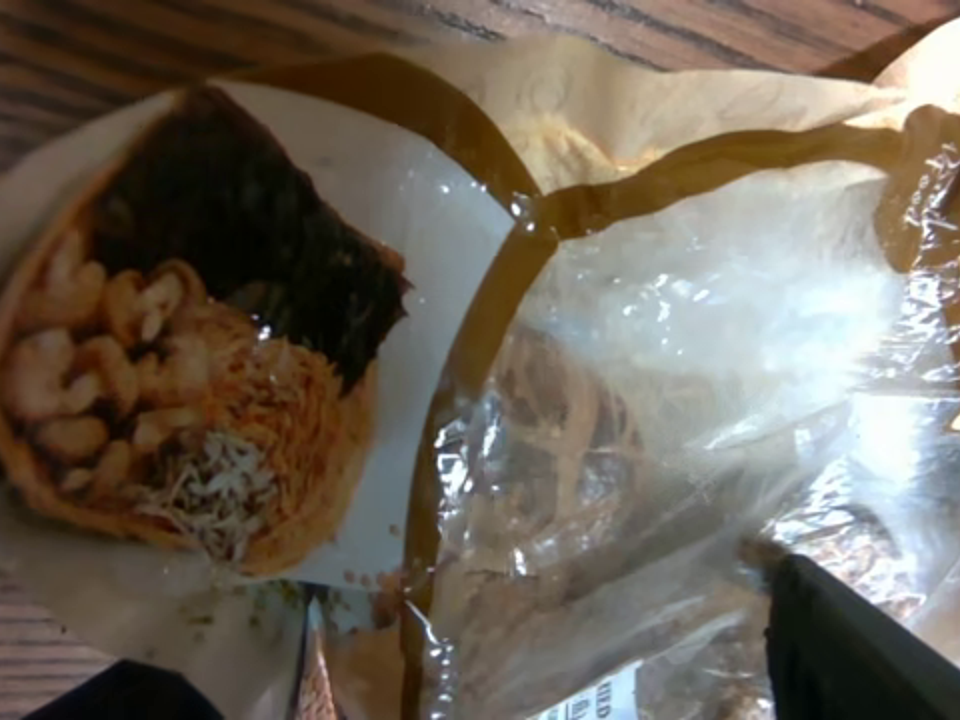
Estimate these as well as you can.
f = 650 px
> what correction lines the end effector up with the packet at (647, 341)? horizontal and vertical
Answer in cm.
To line the gripper up with the packet at (647, 341), it should move 1.7 cm right and 3.6 cm up.
> please estimate depth for the packet at (647, 341)
Answer in cm.
The camera's distance to the packet at (647, 341) comes out to 8.9 cm.
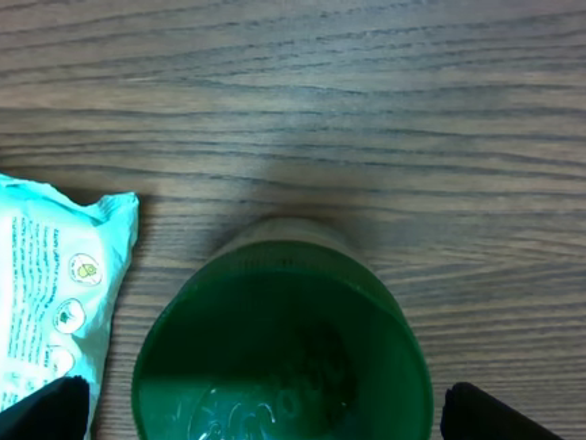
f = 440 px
> please estimate depth for the mint-green crinkly plastic packet at (2, 298)
Answer in cm.
The camera's distance to the mint-green crinkly plastic packet at (2, 298) comes out to 16.3 cm.
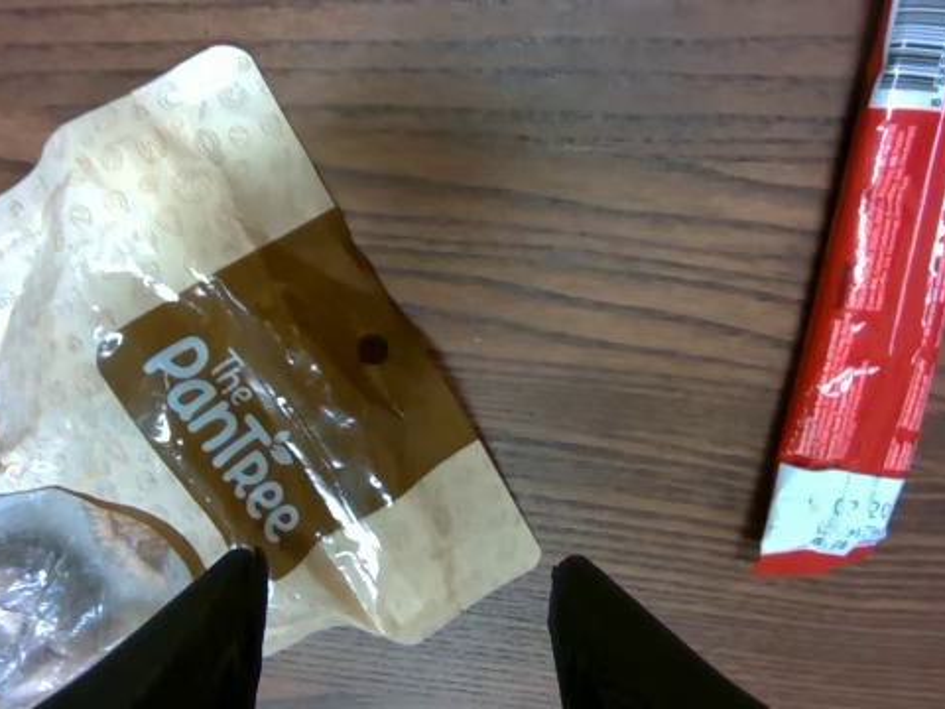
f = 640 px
> please estimate depth for the red wrapped bar
Answer in cm.
The camera's distance to the red wrapped bar comes out to 14.2 cm.
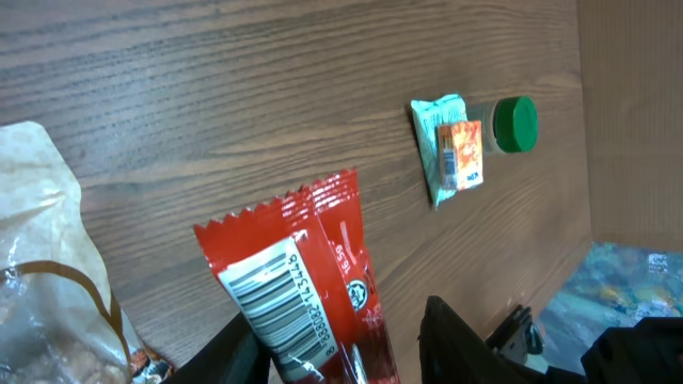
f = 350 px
> please estimate depth for the red packet at (310, 283)
Answer in cm.
The camera's distance to the red packet at (310, 283) comes out to 7.6 cm.
